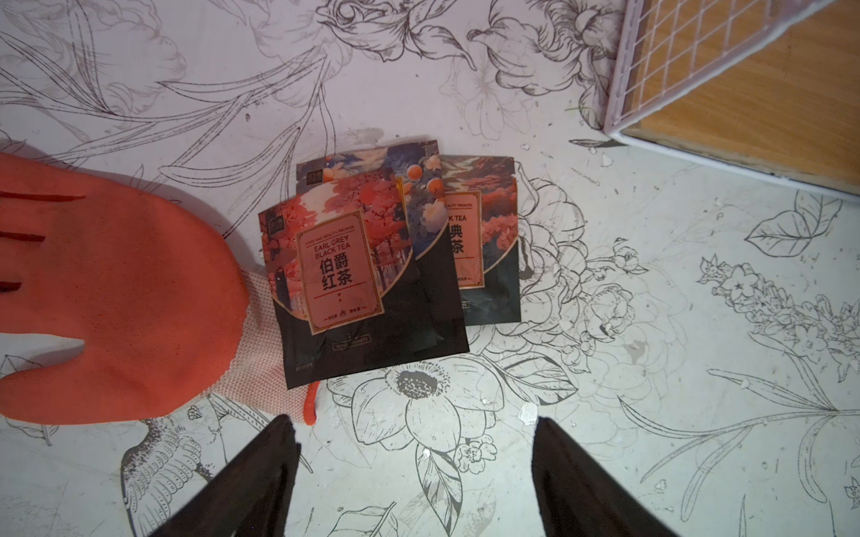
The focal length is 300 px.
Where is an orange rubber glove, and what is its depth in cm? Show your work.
Location: (117, 302)
Opposite edges: (124, 185), (124, 420)
Apparent size = 420 - 185 = 235 px
True size ≈ 11.3 cm
Depth = focal length × true size / apparent size = 300 × 11.3 / 235 = 14.4 cm
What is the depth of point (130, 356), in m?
0.154
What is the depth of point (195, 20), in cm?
16.6
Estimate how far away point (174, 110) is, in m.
0.166
